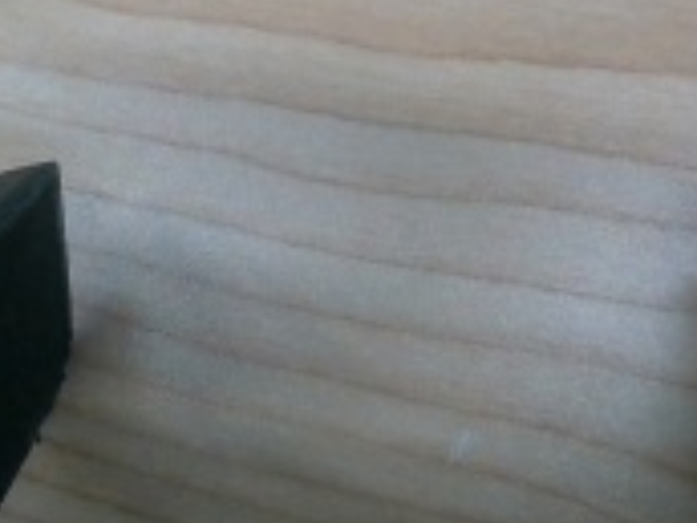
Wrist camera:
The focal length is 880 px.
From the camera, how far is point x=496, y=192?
Depth: 11.1 cm.

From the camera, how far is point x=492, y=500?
Depth: 9.7 cm.

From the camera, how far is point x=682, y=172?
Depth: 11.3 cm.

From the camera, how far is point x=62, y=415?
Depth: 9.9 cm.

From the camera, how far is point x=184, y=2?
Depth: 12.1 cm.

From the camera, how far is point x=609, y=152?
Depth: 11.4 cm.

